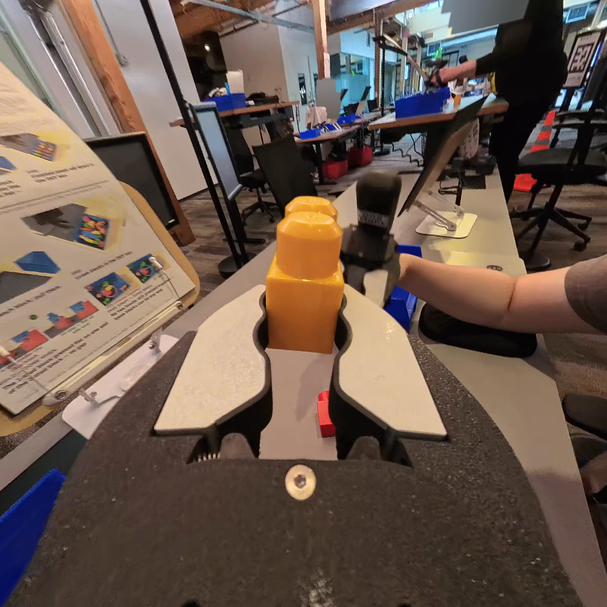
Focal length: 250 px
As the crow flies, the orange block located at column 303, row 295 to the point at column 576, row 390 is 61 inches.
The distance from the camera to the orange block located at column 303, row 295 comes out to 4 inches.
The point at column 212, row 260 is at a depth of 104 inches.
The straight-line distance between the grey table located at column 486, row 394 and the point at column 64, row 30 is 210 inches.
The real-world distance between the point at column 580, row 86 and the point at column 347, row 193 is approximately 78 inches.
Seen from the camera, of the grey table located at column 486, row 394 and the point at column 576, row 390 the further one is the point at column 576, row 390.
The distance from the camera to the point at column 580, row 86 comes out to 72 inches.
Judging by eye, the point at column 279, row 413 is 16 inches from the camera.
